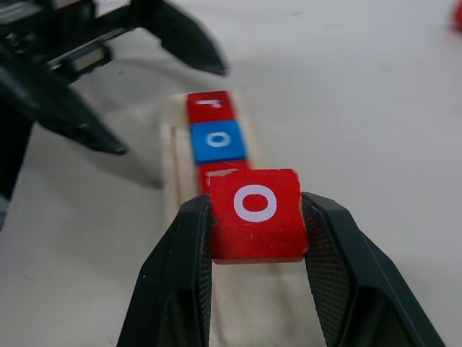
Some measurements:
Does the red block at 258,228 stretch wider than 61 mm? Return a boolean. false
The blue tile at 217,141 less wide than 50 mm? Return a boolean. true
Check which of the red block at 258,228 and the blue tile at 217,141 is farther from the camera. Use a full sentence. Of the pair the red block at 258,228 and the blue tile at 217,141, the one farther out is the blue tile.
